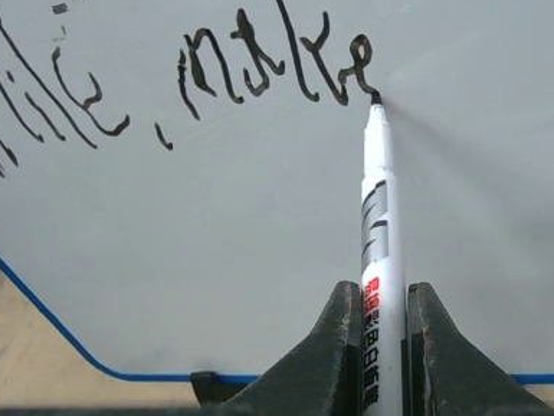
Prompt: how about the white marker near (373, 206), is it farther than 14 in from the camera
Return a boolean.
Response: false

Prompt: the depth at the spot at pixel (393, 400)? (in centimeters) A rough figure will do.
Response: 11 cm from the camera.

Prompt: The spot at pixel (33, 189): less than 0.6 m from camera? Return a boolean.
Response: true

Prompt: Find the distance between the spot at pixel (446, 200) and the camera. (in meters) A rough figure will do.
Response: The camera is 0.20 m from the spot at pixel (446, 200).

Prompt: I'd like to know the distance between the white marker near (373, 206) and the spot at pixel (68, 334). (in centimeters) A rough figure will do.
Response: approx 21 cm

